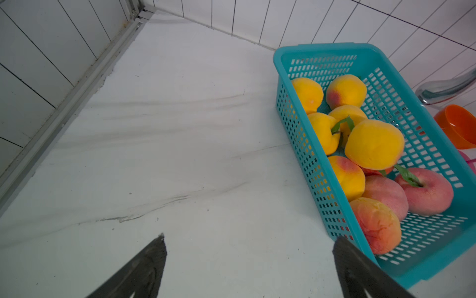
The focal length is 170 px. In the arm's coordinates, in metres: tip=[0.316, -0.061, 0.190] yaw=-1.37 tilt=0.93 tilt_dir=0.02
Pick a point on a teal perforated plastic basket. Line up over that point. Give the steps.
Teal perforated plastic basket: pixel (437, 237)
Going straight down, the gripper lands at: (216, 236)
Gap right in the picture ≈ 0.289 m
Gap up in the picture ≈ -0.003 m
Picture right, in the arm's axes = (cos(yaw), sin(yaw)) = (cos(-1.37), sin(-1.37)) = (0.199, -0.980)
Picture up, in the arm's axes = (-sin(yaw), cos(yaw)) = (0.980, 0.199)
Move = gap right * picture right + gap up * picture up = 0.289 * (0.199, -0.980) + (-0.003) * (0.980, 0.199) = (0.055, -0.284) m
New position = tip + move = (0.316, -0.061) + (0.055, -0.284) = (0.371, -0.345) m
Length of the move = sqrt(0.055^2 + (-0.284)^2) = 0.289 m
Lined up to begin with (within 0.02 m)? 0.289 >= 0.02, so no
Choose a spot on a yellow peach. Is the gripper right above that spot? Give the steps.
Yellow peach: pixel (349, 173)
Going straight down, the gripper lands at: (216, 236)
Gap right in the picture ≈ 0.189 m
Gap up in the picture ≈ 0.081 m
Picture right, in the arm's axes = (cos(yaw), sin(yaw)) = (cos(-1.37), sin(-1.37)) = (0.199, -0.980)
Picture up, in the arm's axes = (-sin(yaw), cos(yaw)) = (0.980, 0.199)
Move = gap right * picture right + gap up * picture up = 0.189 * (0.199, -0.980) + 0.081 * (0.980, 0.199) = (0.117, -0.169) m
New position = tip + move = (0.316, -0.061) + (0.117, -0.169) = (0.433, -0.230) m
Length of the move = sqrt(0.117^2 + (-0.169)^2) = 0.206 m
Lined up (within 0.02 m)? 0.206 >= 0.02, so no
